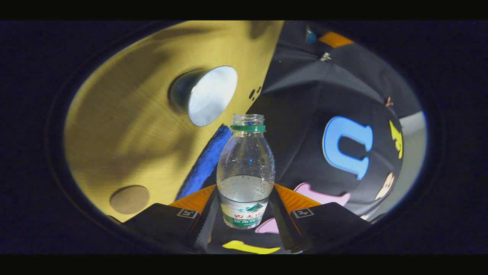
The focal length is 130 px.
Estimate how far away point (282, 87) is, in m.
0.596
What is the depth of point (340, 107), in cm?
51.4
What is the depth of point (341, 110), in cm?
51.3
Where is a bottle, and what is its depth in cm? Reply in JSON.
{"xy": [246, 160], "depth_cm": 11.0}
